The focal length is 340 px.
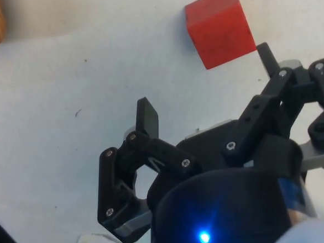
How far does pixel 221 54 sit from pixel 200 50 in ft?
0.07

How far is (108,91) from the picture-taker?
0.41 m

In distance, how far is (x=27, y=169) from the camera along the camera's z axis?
1.658ft

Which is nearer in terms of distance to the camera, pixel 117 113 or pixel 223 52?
pixel 223 52

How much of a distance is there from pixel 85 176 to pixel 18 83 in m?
0.18

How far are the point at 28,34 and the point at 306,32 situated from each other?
0.29 m

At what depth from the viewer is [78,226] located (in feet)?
1.99

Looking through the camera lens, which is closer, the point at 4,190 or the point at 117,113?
the point at 117,113

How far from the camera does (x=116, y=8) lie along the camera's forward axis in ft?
1.11

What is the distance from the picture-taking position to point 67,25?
35.3 centimetres

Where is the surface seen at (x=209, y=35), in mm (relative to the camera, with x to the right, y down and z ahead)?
(42, -76, 298)

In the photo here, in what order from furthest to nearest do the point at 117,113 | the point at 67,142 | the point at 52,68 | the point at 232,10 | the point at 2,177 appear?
the point at 2,177, the point at 67,142, the point at 117,113, the point at 52,68, the point at 232,10

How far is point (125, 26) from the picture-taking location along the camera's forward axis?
13.86 inches

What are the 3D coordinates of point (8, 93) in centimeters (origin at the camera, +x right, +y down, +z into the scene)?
(-18.8, -3.4, 41.4)

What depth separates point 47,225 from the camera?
0.60 metres

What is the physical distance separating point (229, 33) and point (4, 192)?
44.3cm

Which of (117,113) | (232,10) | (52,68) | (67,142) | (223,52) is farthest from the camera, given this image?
(67,142)

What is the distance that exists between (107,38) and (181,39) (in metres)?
0.08

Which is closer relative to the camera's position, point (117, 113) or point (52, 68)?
point (52, 68)

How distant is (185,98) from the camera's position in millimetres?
411

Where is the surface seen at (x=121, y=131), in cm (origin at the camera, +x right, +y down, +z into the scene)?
(-5.5, 1.4, 45.0)

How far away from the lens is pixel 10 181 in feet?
1.72

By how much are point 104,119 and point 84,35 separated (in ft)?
0.39
